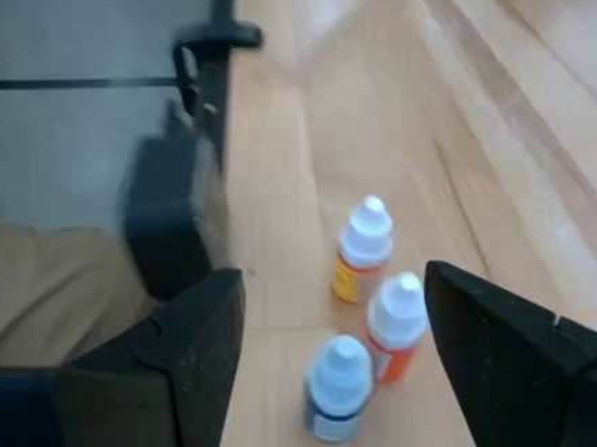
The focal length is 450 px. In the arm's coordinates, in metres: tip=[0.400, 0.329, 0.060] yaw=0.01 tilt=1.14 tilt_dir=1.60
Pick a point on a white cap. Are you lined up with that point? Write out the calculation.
White cap: at (339, 378)
Going straight down, the gripper lands at: (330, 382)
Gap right in the picture ≈ 0.001 m
Gap up in the picture ≈ -0.017 m
Picture right, in the arm's axes = (cos(yaw), sin(yaw)) = (cos(0.01), sin(0.01)) = (1.000, 0.010)
Picture up, in the arm's axes = (-sin(yaw), cos(yaw)) = (-0.010, 1.000)
Move = gap right * picture right + gap up * picture up = 0.001 * (1.000, 0.010) + (-0.017) * (-0.010, 1.000) = (0.001, -0.017) m
Goal = tip + move = (0.400, 0.329) + (0.001, -0.017) = (0.401, 0.312) m
Length of the move = sqrt(0.001^2 + (-0.017)^2) = 0.017 m
Lined up (within 0.02 m)? 0.017 < 0.02, so yes
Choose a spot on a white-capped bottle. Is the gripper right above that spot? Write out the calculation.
White-capped bottle: at (366, 238)
Going straight down, the gripper lands at: (330, 382)
Gap right in the picture ≈ 0.013 m
Gap up in the picture ≈ 0.032 m
Picture right, in the arm's axes = (cos(yaw), sin(yaw)) = (cos(0.01), sin(0.01)) = (1.000, 0.010)
Picture up, in the arm's axes = (-sin(yaw), cos(yaw)) = (-0.010, 1.000)
Move = gap right * picture right + gap up * picture up = 0.013 * (1.000, 0.010) + 0.032 * (-0.010, 1.000) = (0.013, 0.032) m
Goal = tip + move = (0.400, 0.329) + (0.013, 0.032) = (0.413, 0.361) m
Length of the move = sqrt(0.013^2 + 0.032^2) = 0.035 m
Lined up (within 0.02 m)? 0.035 >= 0.02, so no
